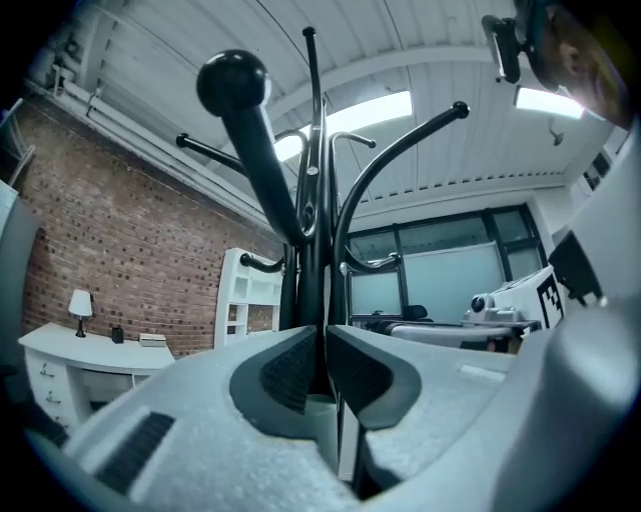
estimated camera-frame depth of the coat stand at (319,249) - 0.12 metres
